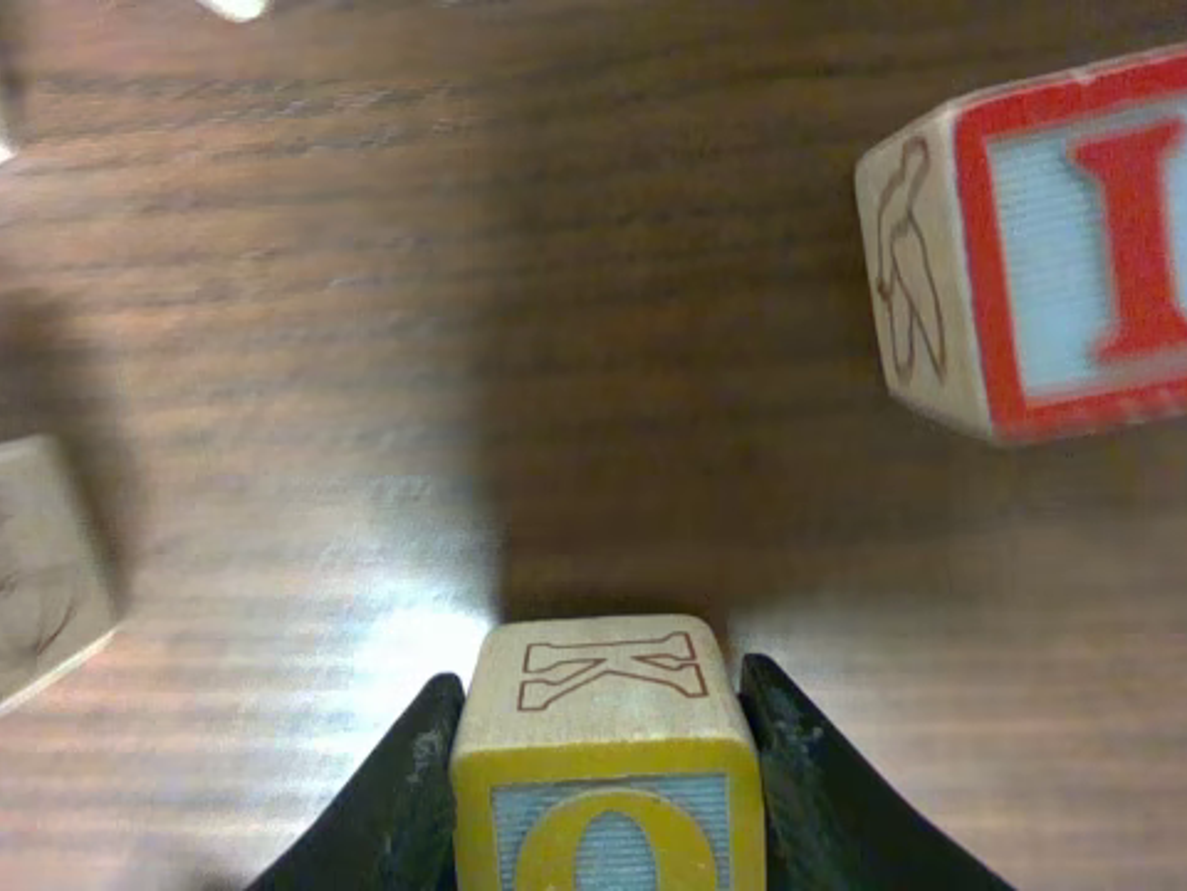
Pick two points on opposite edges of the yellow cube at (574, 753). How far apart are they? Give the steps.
Actual span ≈ 2.9 cm
Edge pixels: (453, 753), (755, 753)
Span in pixels = 755 − 453 = 302 px
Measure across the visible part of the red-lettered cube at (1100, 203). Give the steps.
Actual span ≈ 3.0 cm
Edge pixels: (1073, 70), (1145, 419)
Span in pixels = √((1145 − 1073)² + (419 − 70)²) = 356 px
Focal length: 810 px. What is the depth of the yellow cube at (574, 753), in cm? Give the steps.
Distance = focal length × actual span / span in pixels = 810 × 2.9 / 302 = 7.8 cm
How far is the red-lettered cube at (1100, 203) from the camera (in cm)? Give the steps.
Distance = focal length × actual span / span in pixels = 810 × 3.0 / 356 = 6.8 cm
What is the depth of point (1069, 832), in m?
0.111
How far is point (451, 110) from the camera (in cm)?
10.0
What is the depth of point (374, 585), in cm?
11.2
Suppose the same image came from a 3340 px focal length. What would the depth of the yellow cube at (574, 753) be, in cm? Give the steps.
Distance = focal length × actual span / span in pixels = 3340 × 2.9 / 302 = 32.1 cm
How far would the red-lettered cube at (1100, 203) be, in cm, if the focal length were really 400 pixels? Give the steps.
Distance = focal length × actual span / span in pixels = 400 × 3.0 / 356 = 3.4 cm
